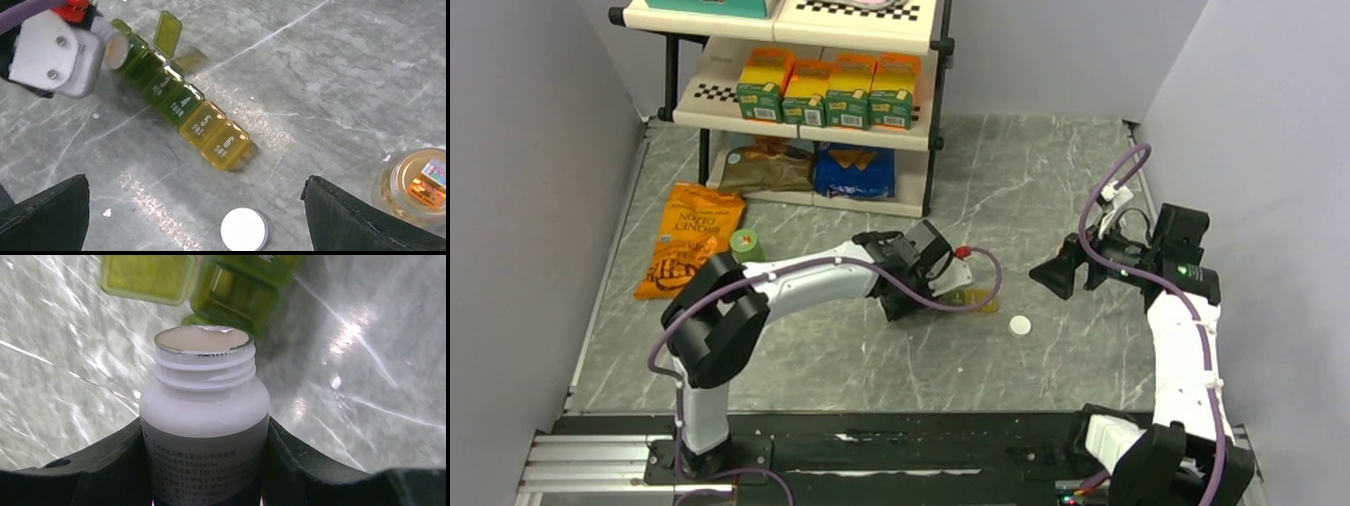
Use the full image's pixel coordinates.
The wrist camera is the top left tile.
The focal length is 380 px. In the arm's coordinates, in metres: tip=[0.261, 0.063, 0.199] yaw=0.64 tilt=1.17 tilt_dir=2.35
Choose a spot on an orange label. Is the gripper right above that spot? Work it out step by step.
Orange label: pixel (425, 184)
Where the gripper would land: (273, 217)
Offset right in the picture ~ 0.101 m
Offset up in the picture ~ 0.011 m
Picture right, in the arm's axes = (cos(yaw), sin(yaw)) = (cos(0.64), sin(0.64)) = (0.802, 0.597)
Picture up, in the arm's axes = (-sin(yaw), cos(yaw)) = (-0.597, 0.802)
Move = offset right * picture right + offset up * picture up = 0.101 * (0.802, 0.597) + 0.011 * (-0.597, 0.802) = (0.074, 0.069) m
Target = tip + move = (0.261, 0.063) + (0.074, 0.069) = (0.335, 0.132) m
Distance to move = sqrt(0.074**2 + 0.069**2) = 0.101 m
Lined up (within 0.02 m)? 0.101 >= 0.02, so no
